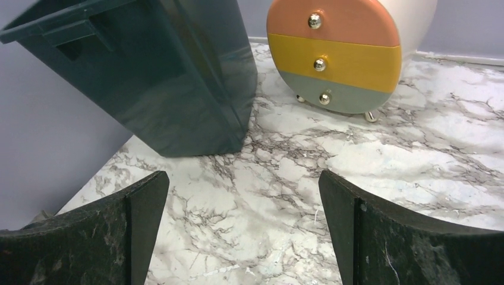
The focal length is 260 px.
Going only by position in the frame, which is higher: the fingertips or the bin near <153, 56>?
the bin near <153, 56>

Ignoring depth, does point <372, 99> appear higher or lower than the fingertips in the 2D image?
higher

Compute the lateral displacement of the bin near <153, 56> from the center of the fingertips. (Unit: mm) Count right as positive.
-126

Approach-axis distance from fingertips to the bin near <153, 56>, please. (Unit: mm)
231

